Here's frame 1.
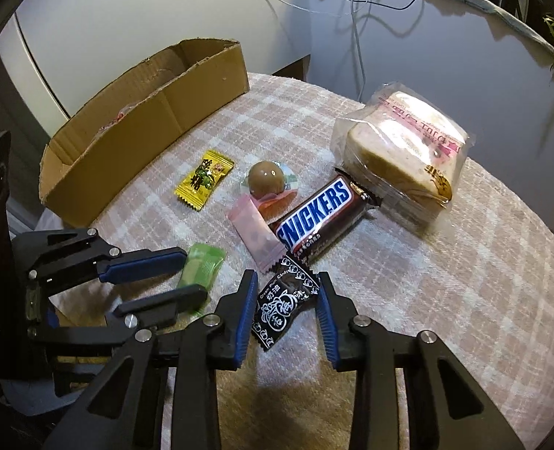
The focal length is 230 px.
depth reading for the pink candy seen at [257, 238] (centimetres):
13
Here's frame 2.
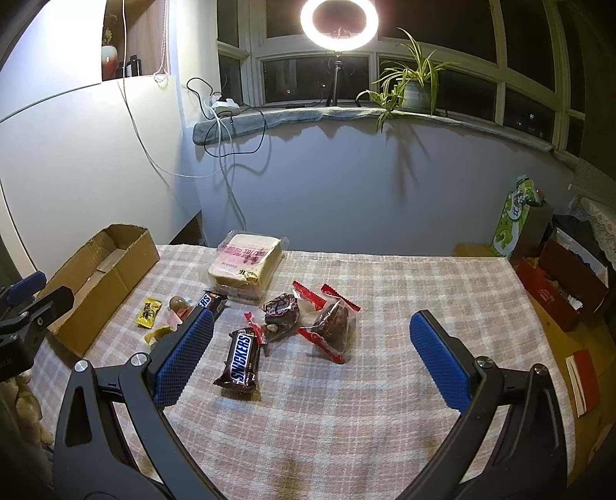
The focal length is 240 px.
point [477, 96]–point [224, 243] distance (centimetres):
164
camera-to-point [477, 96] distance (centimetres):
100
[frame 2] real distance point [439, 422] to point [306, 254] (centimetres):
30
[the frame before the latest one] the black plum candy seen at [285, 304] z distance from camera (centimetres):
12
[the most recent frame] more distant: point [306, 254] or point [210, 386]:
point [306, 254]
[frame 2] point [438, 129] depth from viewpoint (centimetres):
57
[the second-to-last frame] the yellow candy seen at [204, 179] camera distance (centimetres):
16
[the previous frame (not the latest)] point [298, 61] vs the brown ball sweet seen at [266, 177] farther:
point [298, 61]
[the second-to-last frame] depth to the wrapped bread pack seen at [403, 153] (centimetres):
12
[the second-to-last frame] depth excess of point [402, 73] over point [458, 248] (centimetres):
30
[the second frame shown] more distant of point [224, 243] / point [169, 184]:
point [169, 184]
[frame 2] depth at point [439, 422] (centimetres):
15
